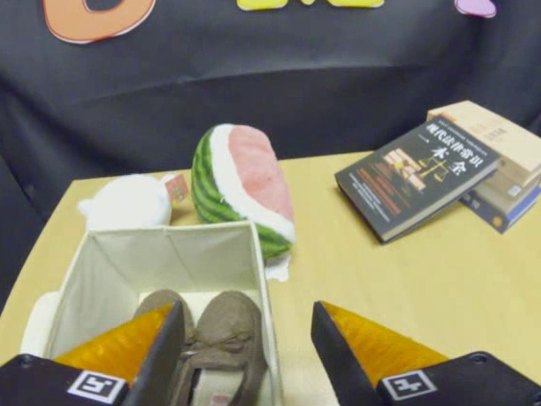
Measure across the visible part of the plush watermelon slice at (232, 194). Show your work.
True span ≈ 13.9 cm
Edges: (194, 204), (284, 181)
Span in pixels = √((284 − 194)² + (204 − 181)²) = 93 px
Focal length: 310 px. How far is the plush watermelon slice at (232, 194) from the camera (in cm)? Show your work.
Distance = focal length × true span ÷ span in pixels = 310 × 13.9 ÷ 93 = 46.3 cm
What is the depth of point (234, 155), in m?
0.47
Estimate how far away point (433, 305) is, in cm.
33.8
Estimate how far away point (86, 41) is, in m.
0.60
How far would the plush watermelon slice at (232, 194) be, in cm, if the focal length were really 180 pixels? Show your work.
Distance = focal length × true span ÷ span in pixels = 180 × 13.9 ÷ 93 = 26.9 cm
